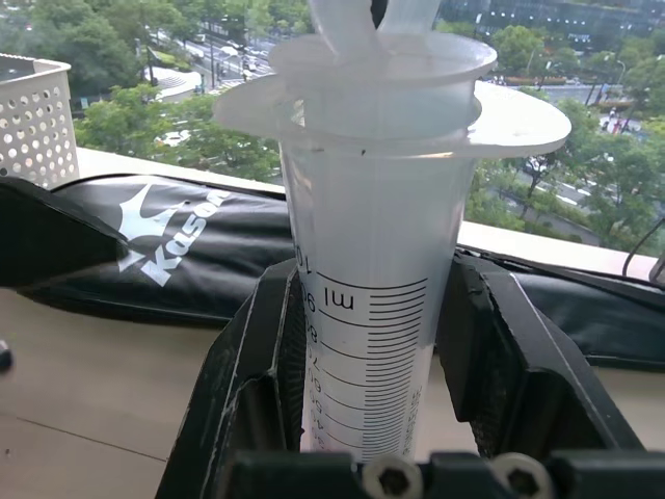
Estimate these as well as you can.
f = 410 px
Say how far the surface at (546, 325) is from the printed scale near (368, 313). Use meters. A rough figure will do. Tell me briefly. About 0.03 metres, straight-line.
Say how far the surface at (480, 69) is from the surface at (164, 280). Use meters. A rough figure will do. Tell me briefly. About 0.28 metres, straight-line.
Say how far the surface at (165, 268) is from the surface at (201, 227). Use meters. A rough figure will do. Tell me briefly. About 0.05 metres, straight-line.
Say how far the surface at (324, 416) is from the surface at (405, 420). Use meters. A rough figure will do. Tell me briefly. About 0.02 metres, straight-line.
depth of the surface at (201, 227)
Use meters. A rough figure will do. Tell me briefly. That's 0.34 metres.
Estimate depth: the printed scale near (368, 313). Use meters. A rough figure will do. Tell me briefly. It's roughly 0.08 metres from the lens.
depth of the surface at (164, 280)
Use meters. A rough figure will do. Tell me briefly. Roughly 0.30 metres.
